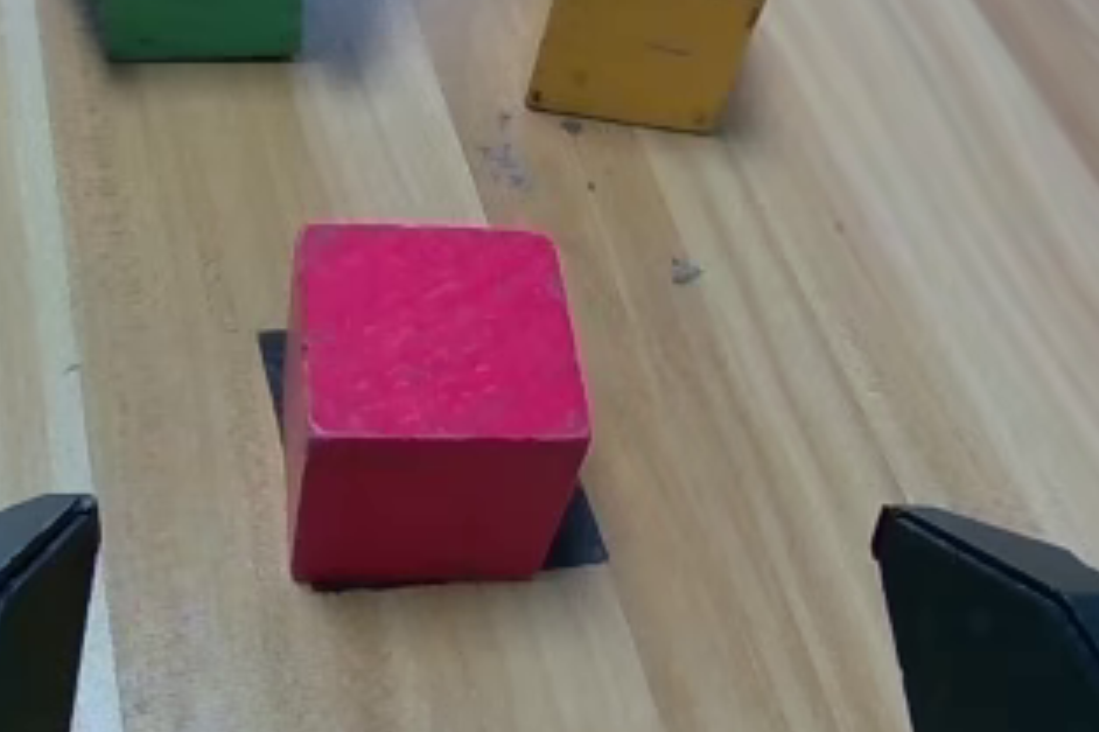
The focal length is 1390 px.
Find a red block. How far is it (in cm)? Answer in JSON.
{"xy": [428, 394], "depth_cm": 19.3}
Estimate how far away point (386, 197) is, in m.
0.271
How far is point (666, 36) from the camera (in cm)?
27.3
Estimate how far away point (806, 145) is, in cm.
29.5
